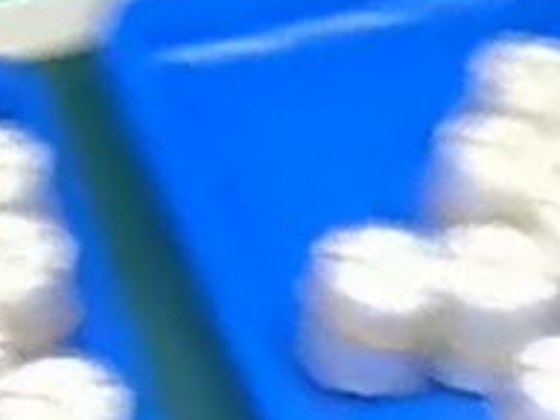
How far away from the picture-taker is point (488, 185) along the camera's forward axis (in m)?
0.635

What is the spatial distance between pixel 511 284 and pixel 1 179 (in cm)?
18.5

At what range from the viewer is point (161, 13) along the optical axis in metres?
0.731

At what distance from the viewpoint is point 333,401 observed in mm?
630

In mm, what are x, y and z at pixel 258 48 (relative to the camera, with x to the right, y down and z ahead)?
(-10, -72, 743)

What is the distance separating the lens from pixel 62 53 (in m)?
0.738

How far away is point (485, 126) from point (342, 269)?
0.087m

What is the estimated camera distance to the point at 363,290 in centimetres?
59.4

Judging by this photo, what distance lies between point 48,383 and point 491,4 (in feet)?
1.066

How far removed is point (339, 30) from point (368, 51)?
0.016 meters

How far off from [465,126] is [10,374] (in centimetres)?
20.3

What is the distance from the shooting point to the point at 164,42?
72.3 cm

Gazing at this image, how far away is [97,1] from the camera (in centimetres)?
74.4

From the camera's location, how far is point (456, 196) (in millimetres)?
639

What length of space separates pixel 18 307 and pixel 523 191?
0.192 m

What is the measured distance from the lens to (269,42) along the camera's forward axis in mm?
746

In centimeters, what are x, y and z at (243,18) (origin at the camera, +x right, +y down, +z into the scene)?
(-1.6, -8.5, 74.6)

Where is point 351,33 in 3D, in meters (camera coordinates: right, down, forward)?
(0.032, -0.080, 0.763)
